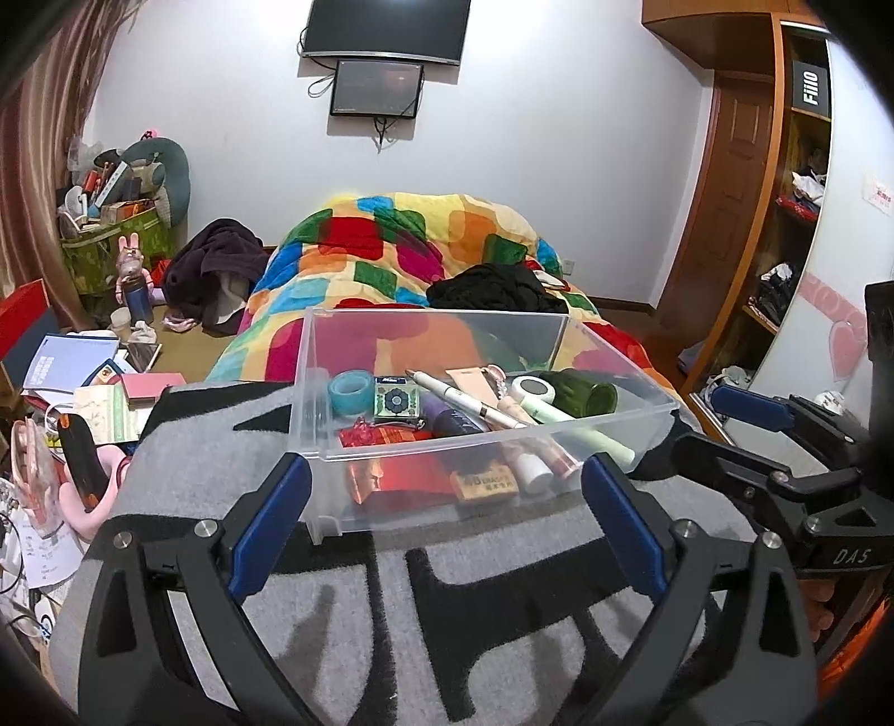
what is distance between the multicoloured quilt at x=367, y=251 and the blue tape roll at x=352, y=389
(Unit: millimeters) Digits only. 570
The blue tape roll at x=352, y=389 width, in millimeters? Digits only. 36
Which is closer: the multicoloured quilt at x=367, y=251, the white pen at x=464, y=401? white pen
